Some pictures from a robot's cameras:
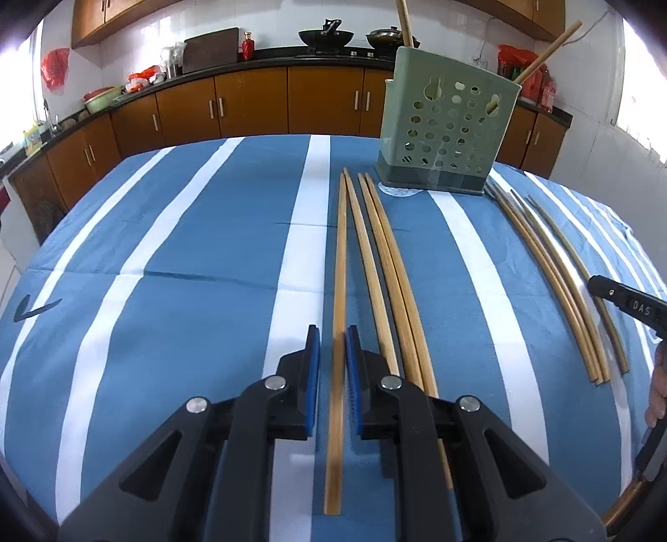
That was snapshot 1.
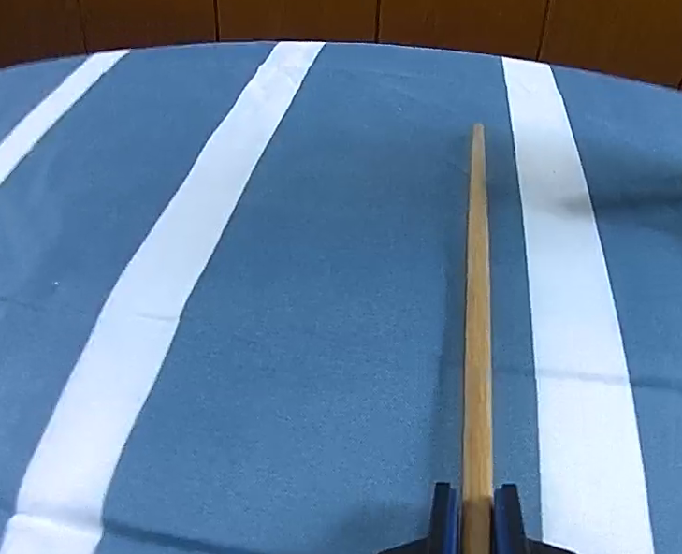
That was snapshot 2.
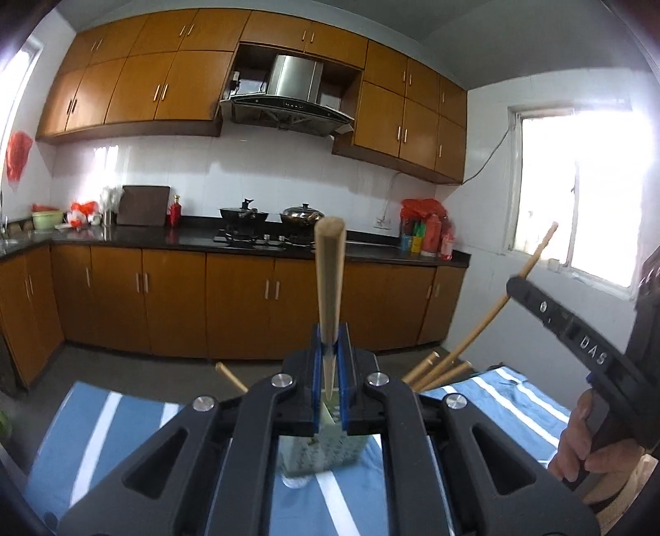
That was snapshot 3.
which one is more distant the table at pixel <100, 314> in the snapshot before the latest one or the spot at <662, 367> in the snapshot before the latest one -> Between the table at pixel <100, 314> in the snapshot before the latest one and the spot at <662, 367> in the snapshot before the latest one, the more distant from the lens is the table at pixel <100, 314> in the snapshot before the latest one.
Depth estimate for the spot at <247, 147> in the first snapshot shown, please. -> The distance from the camera to the spot at <247, 147> in the first snapshot shown is 30.9cm.
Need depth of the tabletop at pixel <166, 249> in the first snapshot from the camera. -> In camera coordinates, the tabletop at pixel <166, 249> in the first snapshot has a depth of 17.0cm.
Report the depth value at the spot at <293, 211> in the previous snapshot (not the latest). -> The depth of the spot at <293, 211> in the previous snapshot (not the latest) is 20.5cm.
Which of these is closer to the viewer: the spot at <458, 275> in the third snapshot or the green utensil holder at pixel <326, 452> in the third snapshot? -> The spot at <458, 275> in the third snapshot and the green utensil holder at pixel <326, 452> in the third snapshot differ in depth, and the closer of them is the green utensil holder at pixel <326, 452> in the third snapshot.
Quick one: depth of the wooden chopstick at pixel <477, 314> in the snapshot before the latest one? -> The image puts the wooden chopstick at pixel <477, 314> in the snapshot before the latest one at a depth of 15.9cm.
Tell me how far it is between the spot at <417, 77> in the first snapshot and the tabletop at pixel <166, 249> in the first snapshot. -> From the spot at <417, 77> in the first snapshot to the tabletop at pixel <166, 249> in the first snapshot it is 24.9cm.
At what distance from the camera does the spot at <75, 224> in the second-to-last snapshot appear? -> The distance from the camera to the spot at <75, 224> in the second-to-last snapshot is 20.9cm.
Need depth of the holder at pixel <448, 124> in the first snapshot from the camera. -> The distance between the lens and the holder at pixel <448, 124> in the first snapshot is 19.6cm.
